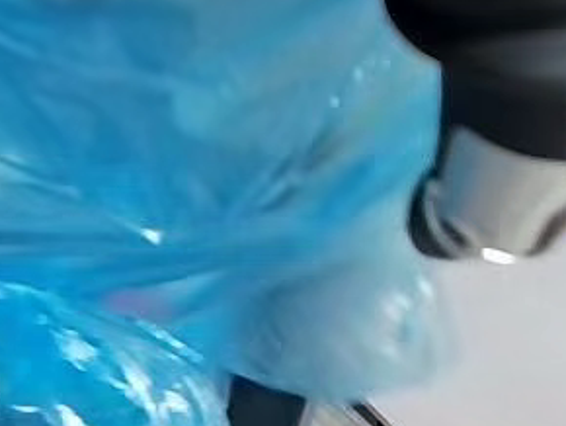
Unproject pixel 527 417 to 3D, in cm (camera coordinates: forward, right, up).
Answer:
(90.6, 33.2, -27.4)

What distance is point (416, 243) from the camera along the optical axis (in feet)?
0.36

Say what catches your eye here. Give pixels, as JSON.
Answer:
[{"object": "bag", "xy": [53, 145]}]

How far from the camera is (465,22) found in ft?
0.22

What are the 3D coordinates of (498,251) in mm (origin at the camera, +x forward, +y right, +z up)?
(100, 34, -5)

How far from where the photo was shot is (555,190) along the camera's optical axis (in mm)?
86

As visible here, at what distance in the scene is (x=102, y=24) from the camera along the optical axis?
0.12 metres

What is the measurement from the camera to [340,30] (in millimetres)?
109

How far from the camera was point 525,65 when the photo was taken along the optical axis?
0.223 ft

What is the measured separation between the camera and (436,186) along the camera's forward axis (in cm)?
9.7

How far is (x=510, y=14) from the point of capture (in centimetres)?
6.3
